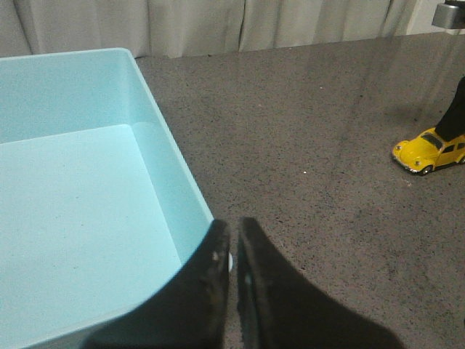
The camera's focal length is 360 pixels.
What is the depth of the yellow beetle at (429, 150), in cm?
44.1
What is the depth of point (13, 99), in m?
0.392
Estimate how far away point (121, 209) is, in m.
0.361
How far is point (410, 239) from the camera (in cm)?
36.6
